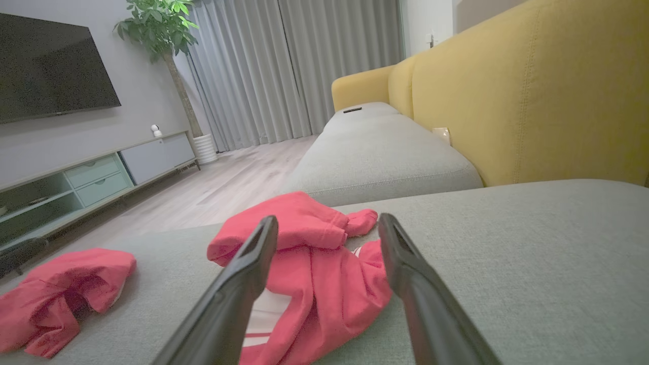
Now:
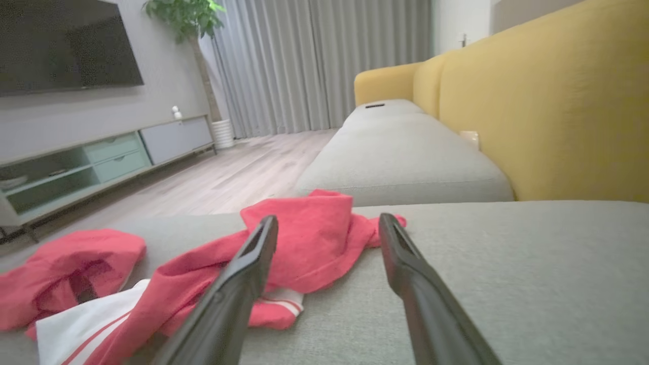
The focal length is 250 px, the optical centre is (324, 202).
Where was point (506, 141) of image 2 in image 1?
[473, 134]
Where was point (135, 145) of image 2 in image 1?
[116, 167]
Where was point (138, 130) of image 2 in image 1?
[117, 151]
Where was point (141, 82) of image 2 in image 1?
[117, 103]
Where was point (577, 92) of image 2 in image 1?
[527, 83]
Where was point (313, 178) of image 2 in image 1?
[295, 184]
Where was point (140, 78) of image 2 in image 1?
[116, 99]
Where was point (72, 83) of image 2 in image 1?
[47, 109]
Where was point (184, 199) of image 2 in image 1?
[170, 217]
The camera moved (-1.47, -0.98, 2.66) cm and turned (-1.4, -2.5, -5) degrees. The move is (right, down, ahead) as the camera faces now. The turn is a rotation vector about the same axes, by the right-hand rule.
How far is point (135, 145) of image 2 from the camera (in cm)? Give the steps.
In image 1: (116, 167)
Lens distortion: small
With the camera's turn undone = (116, 167) rotated by (1.4, 2.5, 5) degrees = (137, 145)
Disparity in x = 137 - 135 = 2 px, too small to triangulate
Depth ≈ 207.5 cm
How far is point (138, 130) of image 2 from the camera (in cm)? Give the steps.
In image 1: (117, 151)
Lens distortion: small
With the camera's turn undone = (117, 151) rotated by (1.4, 2.5, 5) degrees = (139, 130)
Disparity in x = 139 - 138 = 1 px, too small to triangulate
Depth ≈ 208.4 cm
